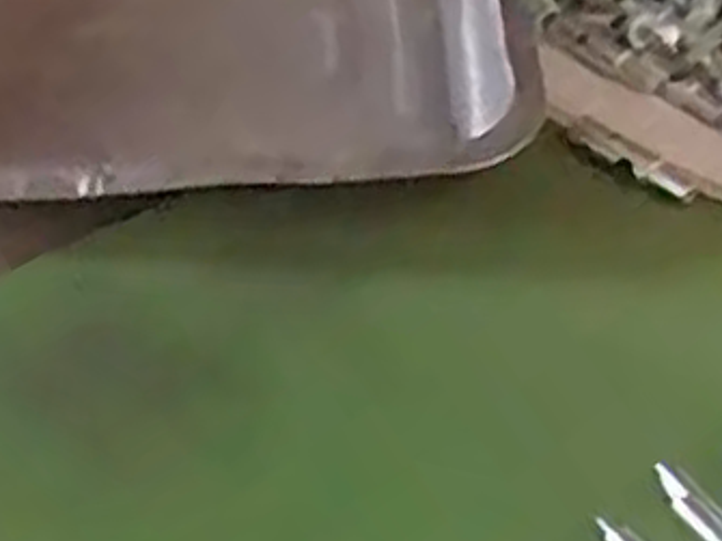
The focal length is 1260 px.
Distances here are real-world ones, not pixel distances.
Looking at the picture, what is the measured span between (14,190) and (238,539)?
15.8 centimetres

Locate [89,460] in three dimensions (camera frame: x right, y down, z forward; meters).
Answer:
(-0.082, 0.058, 0.375)

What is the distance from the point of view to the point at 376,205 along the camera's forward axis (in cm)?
44.6

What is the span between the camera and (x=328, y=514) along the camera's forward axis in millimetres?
379

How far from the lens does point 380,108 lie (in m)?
0.506

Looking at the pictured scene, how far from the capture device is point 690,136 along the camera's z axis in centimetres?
49.9

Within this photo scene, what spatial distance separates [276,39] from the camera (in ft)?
1.721

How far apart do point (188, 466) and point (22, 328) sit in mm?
75

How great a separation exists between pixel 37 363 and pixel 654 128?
0.817 feet

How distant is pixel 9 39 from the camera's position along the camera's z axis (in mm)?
516

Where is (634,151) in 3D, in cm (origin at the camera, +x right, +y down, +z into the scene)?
(9.8, -4.3, 48.2)

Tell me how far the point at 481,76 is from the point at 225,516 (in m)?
0.215

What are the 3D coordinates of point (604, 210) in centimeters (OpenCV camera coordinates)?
(8.5, -2.1, 46.9)

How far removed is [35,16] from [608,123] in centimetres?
23.5

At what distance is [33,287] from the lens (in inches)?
16.60

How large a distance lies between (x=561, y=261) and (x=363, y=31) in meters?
0.139

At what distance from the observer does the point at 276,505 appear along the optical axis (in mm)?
378

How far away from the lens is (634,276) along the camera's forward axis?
450mm
